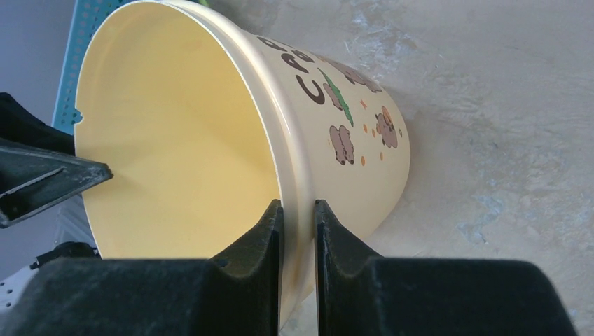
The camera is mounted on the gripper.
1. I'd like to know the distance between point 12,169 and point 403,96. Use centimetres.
39.3 cm.
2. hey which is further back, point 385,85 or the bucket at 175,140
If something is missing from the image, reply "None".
Point 385,85.
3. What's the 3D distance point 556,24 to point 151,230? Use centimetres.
45.4 cm.
